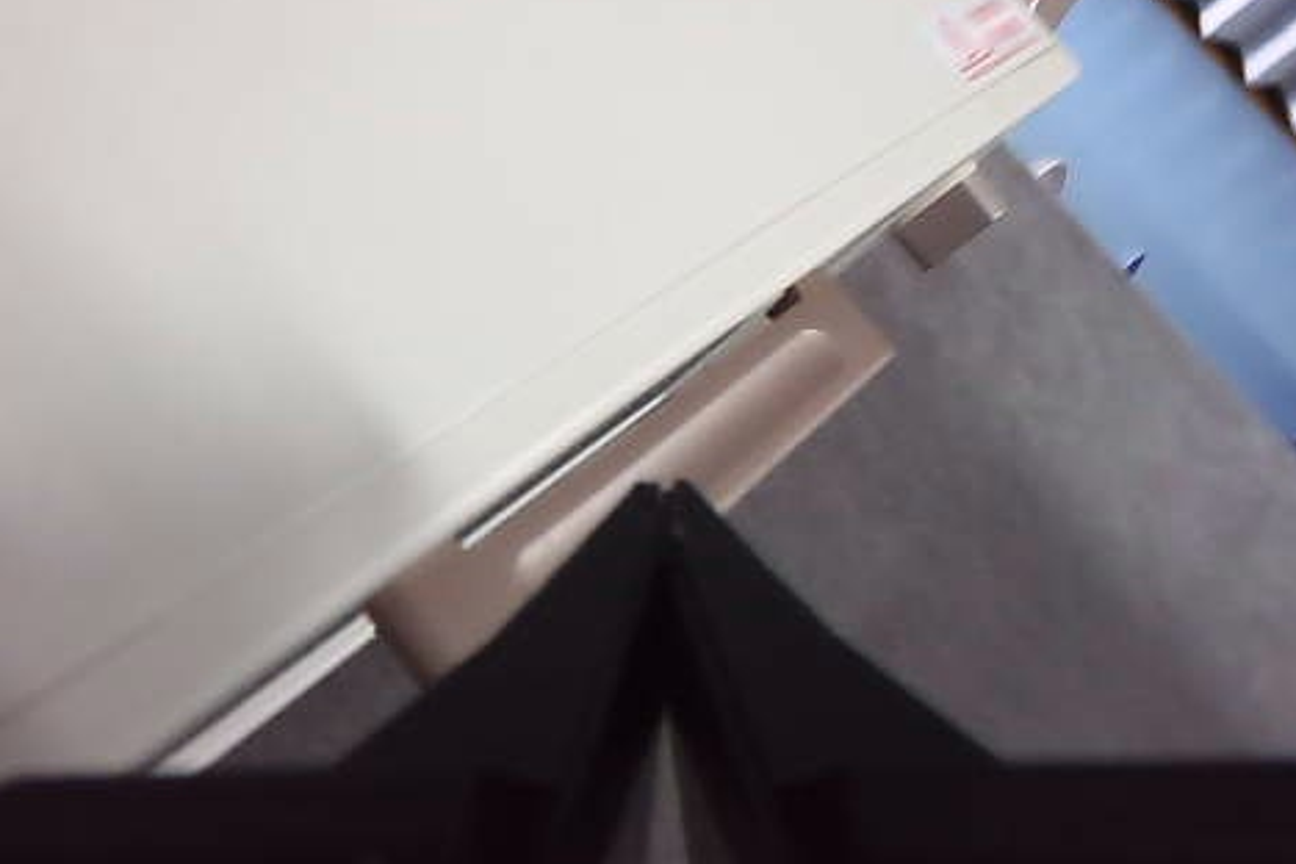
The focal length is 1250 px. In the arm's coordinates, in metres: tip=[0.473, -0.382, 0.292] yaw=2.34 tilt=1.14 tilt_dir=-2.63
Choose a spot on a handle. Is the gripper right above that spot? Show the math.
Handle: pixel (696, 450)
Spot straight below the gripper: (431, 777)
Offset right in the image: about 0.047 m
Offset up in the image: about 0.070 m
Image right, in the arm's axes = (cos(yaw), sin(yaw)) = (cos(2.34), sin(2.34)) = (-0.696, 0.718)
Image up, in the arm's axes = (-sin(yaw), cos(yaw)) = (-0.718, -0.696)
Move = offset right * image right + offset up * image up = 0.047 * (-0.696, 0.718) + 0.070 * (-0.718, -0.696) = (-0.083, -0.015) m
Target = tip + move = (0.473, -0.382) + (-0.083, -0.015) = (0.390, -0.397) m
Length of the move = sqrt((-0.083)^2 + (-0.015)^2) = 0.084 m
Lined up (within 0.02 m)? 0.084 >= 0.02, so no
